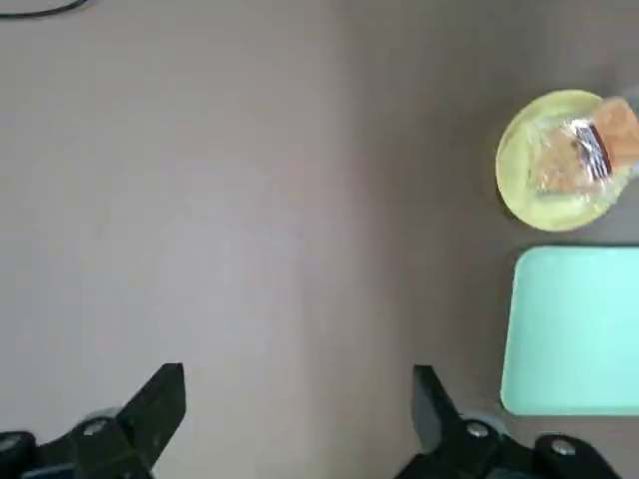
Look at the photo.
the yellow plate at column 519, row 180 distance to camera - 53.5 cm
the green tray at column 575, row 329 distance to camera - 58.1 cm
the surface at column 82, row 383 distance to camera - 58.3 cm
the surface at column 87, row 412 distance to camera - 59.2 cm
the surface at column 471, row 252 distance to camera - 55.8 cm
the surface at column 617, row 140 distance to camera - 45.3 cm
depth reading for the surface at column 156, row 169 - 52.5 cm
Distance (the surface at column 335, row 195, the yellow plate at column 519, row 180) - 25.6 cm
